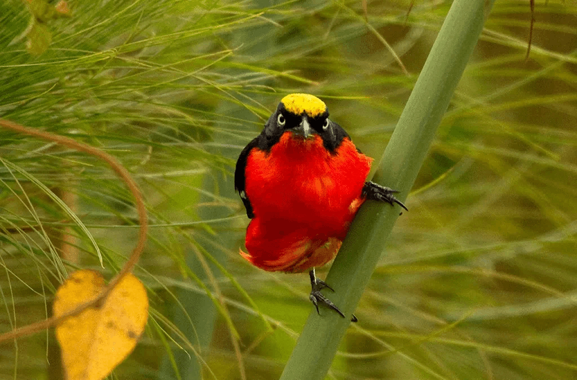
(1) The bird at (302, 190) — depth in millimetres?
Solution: Roughly 564 millimeters.
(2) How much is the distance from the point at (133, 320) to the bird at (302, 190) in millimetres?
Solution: Straight line: 194 millimeters.
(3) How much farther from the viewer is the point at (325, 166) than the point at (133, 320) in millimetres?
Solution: My estimate is 176 millimeters.
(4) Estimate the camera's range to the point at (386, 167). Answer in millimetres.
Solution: The depth is 463 millimeters.
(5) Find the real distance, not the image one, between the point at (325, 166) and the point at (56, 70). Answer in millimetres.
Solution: That's roughly 152 millimeters.
